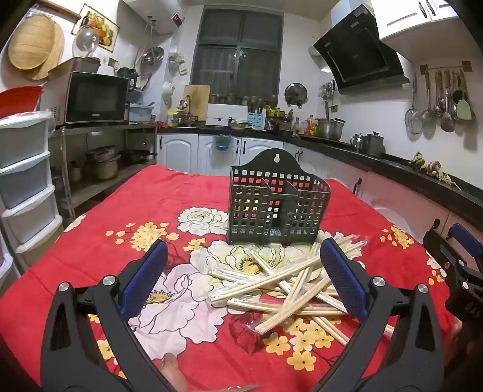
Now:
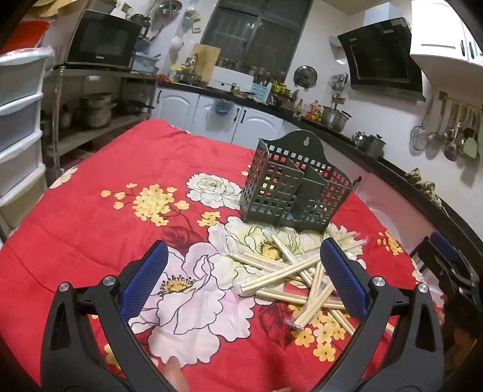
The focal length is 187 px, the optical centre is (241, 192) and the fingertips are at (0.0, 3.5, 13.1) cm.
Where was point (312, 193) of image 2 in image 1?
[291, 206]
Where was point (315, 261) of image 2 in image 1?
[296, 270]
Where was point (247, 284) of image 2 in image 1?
[217, 295]
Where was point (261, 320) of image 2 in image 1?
[231, 327]
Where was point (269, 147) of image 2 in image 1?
[241, 173]
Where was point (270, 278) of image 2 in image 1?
[242, 289]
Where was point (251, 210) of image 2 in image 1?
[232, 233]
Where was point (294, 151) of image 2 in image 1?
[268, 170]
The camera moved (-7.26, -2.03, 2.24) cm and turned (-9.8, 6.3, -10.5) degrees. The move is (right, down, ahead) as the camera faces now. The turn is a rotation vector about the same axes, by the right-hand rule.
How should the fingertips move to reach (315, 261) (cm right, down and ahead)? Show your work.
In image 1: (296, 270)
Lens distortion: too large to triangulate
Depth by eye ≈ 23.2 cm
Right of the camera ≈ 10.3 cm
Down from the camera ≈ 9.7 cm
From the fingertips = (right, down, depth) − fingertips = (10.3, 9.7, 23.2) − (0.0, 3.5, 13.1) = (10.3, 6.2, 10.1) cm
Between the fingers? no
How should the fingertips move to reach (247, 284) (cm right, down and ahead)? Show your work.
In image 1: (217, 295)
Lens distortion: too large to triangulate
Depth by eye ≈ 17.6 cm
Right of the camera ≈ 0.7 cm
Down from the camera ≈ 9.6 cm
From the fingertips = (right, down, depth) − fingertips = (0.7, 9.6, 17.6) − (0.0, 3.5, 13.1) = (0.7, 6.1, 4.5) cm
Between the fingers? no
